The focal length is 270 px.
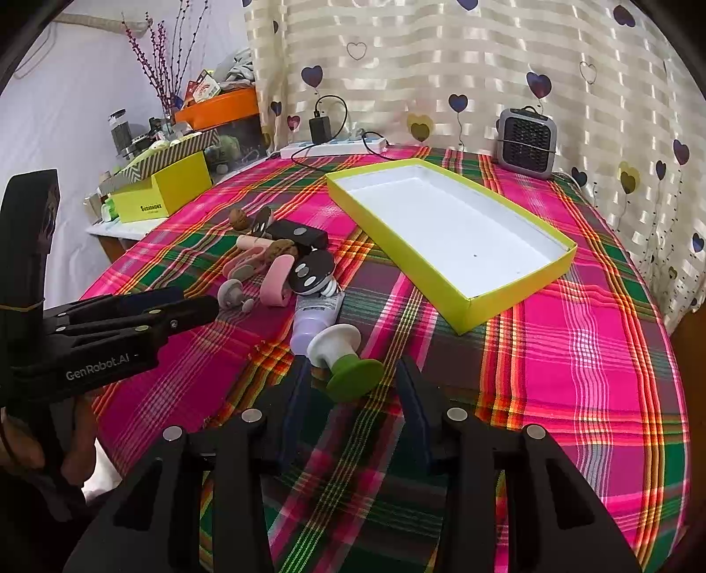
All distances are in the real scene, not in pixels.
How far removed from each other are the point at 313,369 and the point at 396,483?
0.086 metres

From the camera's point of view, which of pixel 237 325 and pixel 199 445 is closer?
pixel 199 445

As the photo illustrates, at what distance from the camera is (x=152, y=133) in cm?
74.2

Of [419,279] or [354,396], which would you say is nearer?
[354,396]

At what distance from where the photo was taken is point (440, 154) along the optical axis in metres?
0.515

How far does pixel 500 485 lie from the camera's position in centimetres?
9.6

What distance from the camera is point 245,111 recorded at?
0.527 m

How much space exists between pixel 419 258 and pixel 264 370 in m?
0.131

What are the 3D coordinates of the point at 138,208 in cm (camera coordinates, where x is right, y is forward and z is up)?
(-48.1, 45.3, 19.8)

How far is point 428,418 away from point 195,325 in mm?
142

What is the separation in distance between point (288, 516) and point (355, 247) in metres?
0.228

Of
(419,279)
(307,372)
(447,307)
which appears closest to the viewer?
(307,372)

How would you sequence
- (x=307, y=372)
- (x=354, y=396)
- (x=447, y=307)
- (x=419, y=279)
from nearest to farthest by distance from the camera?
(x=307, y=372), (x=354, y=396), (x=447, y=307), (x=419, y=279)

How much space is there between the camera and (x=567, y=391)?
12.4 cm

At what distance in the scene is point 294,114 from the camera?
63.1cm

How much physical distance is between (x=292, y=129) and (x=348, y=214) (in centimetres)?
55.2

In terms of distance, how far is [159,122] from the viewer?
743 mm

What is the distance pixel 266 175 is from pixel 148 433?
518 mm

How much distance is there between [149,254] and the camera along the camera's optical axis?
0.328 meters

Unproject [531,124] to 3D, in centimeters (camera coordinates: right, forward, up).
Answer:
(33.1, 34.3, 31.5)

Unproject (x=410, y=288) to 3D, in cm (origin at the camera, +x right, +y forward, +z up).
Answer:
(4.7, 21.2, 0.6)

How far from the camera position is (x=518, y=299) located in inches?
7.03
